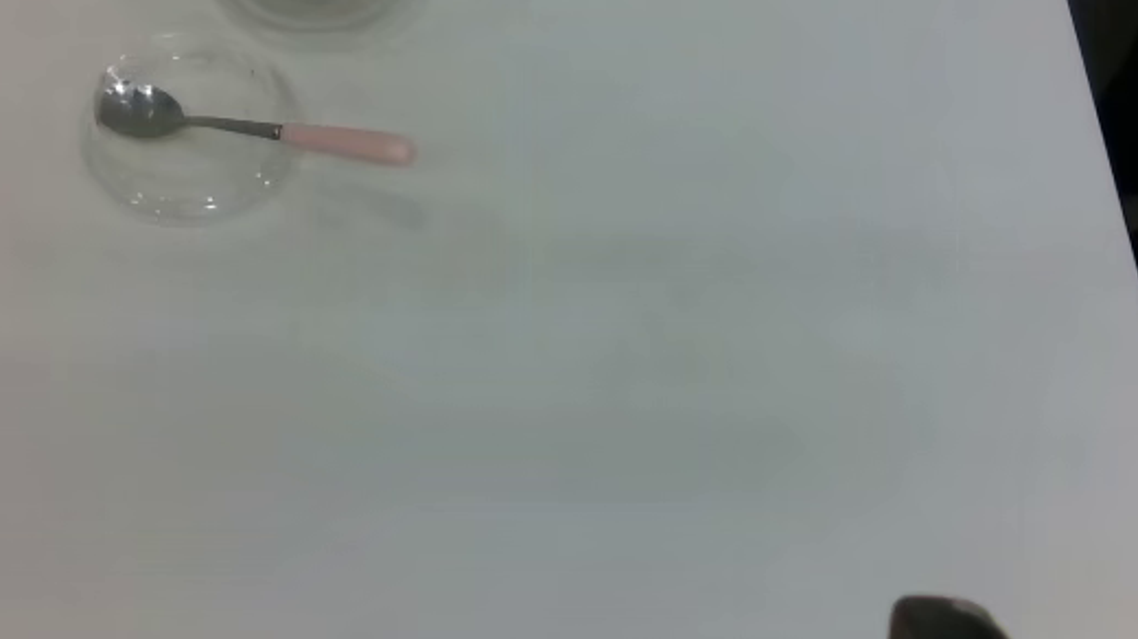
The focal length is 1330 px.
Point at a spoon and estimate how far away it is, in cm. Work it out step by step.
Pixel: (143, 112)
Edges: (99, 102), (406, 164)
Size in pixels = √((406 - 99)² + (164 - 102)²) = 313 px
Actual size ≈ 12.9 cm
Distance = focal length × actual size / size in pixels = 1330 × 12.9 / 313 = 54.8 cm
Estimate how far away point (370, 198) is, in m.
0.54
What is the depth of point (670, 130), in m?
0.56
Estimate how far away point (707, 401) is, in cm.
50.1
